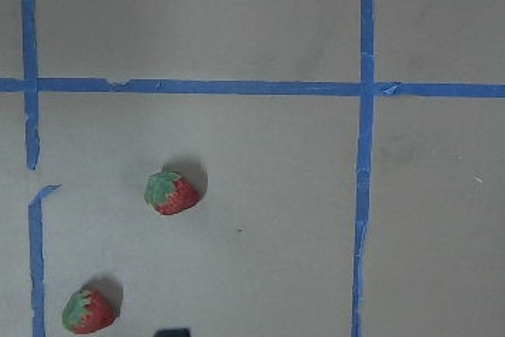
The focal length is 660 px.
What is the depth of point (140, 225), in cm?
49.3
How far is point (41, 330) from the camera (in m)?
0.499
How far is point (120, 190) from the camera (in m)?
0.489
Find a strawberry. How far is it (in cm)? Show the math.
Position in the image: (171, 194)
Edge pixels: (150, 176), (185, 208)
Apparent span = sqrt((185 - 150)**2 + (208 - 176)**2) = 47 px
True span ~ 3.4 cm
Distance from the camera = focal length * true span / apparent span = 660 * 3.4 / 47 = 47.7 cm
